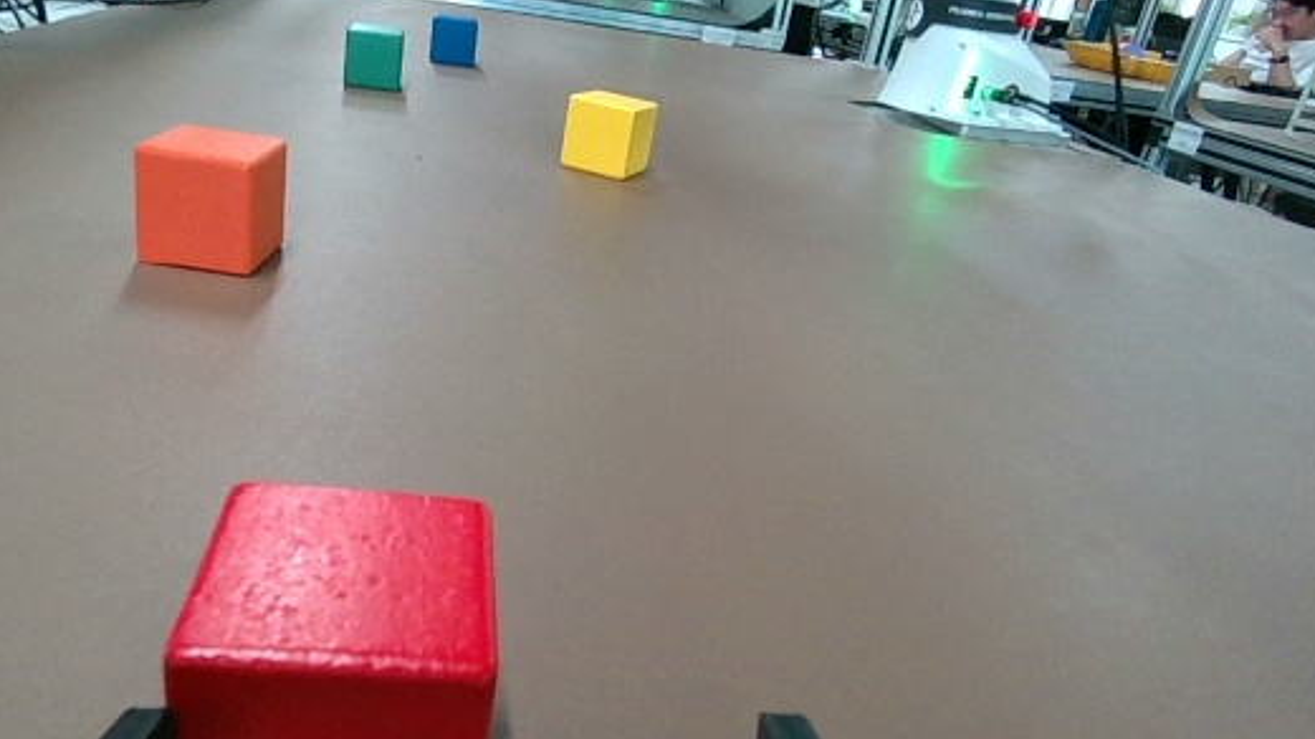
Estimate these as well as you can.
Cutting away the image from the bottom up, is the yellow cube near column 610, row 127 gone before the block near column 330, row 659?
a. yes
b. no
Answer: b
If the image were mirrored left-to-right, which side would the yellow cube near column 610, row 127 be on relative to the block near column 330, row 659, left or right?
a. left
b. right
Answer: a
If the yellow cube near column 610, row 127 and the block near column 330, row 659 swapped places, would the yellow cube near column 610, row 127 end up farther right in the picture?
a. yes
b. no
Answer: b
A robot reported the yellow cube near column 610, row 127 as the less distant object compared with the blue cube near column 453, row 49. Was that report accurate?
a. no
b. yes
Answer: b
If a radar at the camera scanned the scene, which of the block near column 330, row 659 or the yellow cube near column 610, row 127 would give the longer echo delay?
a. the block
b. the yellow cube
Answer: b
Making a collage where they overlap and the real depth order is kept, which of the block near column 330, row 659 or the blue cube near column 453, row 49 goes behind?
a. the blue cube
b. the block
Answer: a
